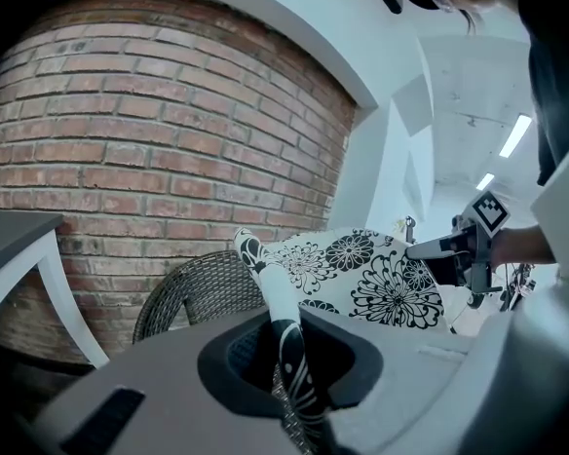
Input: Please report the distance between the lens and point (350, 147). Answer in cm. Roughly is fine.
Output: Looks like 65 cm.
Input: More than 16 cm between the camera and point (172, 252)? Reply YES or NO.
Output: YES
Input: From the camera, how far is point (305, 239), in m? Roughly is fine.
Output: Point (305, 239) sits about 0.30 m away.
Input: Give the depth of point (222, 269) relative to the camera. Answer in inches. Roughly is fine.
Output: Close to 16 in.
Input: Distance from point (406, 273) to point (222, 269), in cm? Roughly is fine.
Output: roughly 44 cm
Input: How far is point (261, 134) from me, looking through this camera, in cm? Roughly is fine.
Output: Maybe 42 cm.
